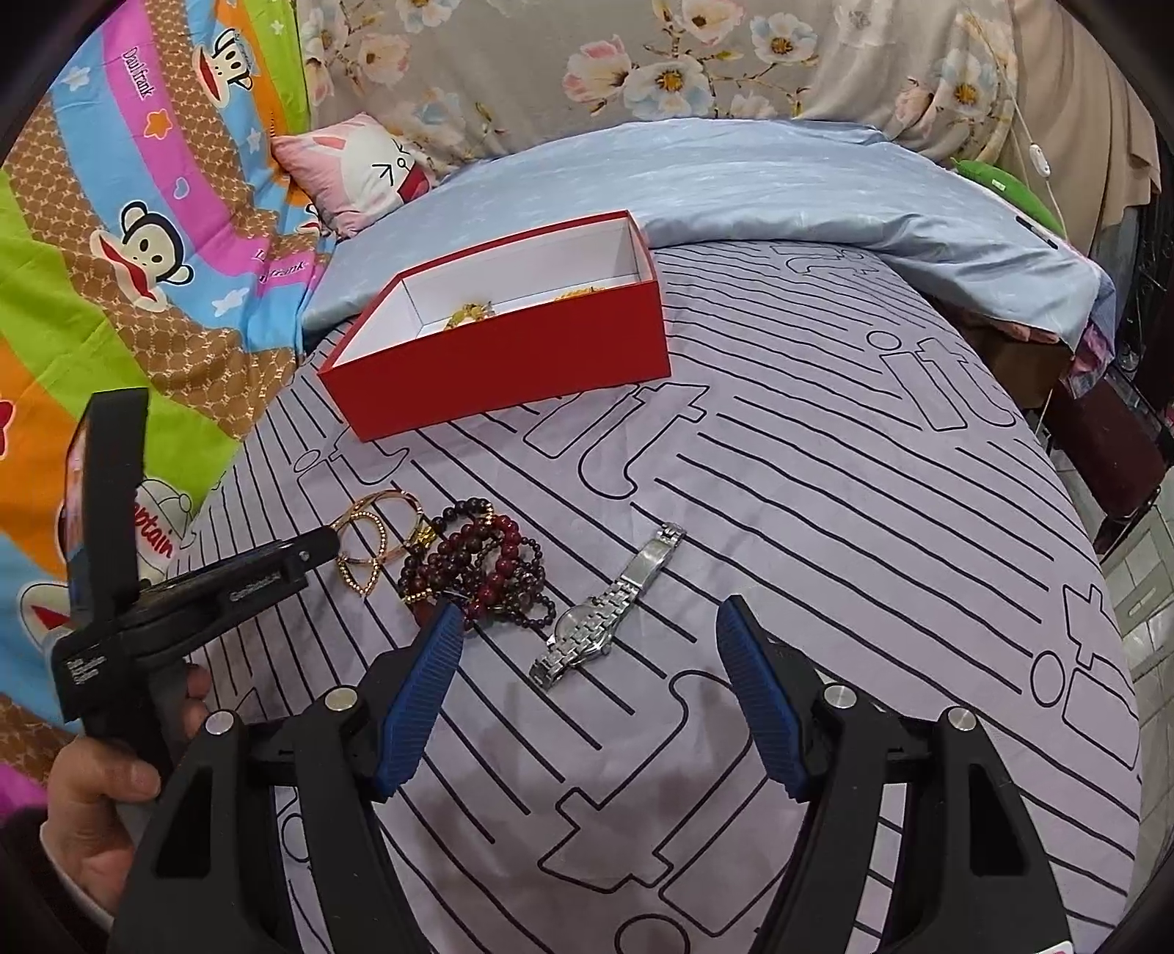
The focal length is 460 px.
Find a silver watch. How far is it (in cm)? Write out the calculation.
Position in the image: (585, 630)
Opposite edges: (533, 679), (671, 556)
Size in pixels = sqrt((671 - 533)^2 + (679 - 556)^2) = 185 px
Physical size ≈ 7.8 cm
Depth = focal length * physical size / size in pixels = 460 * 7.8 / 185 = 19.4 cm
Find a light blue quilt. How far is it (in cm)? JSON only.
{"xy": [695, 180], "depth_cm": 50.8}
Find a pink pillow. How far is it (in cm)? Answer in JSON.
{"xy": [352, 166], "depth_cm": 73.3}
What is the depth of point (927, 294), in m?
0.387
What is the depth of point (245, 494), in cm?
30.9
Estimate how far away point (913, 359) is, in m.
0.240
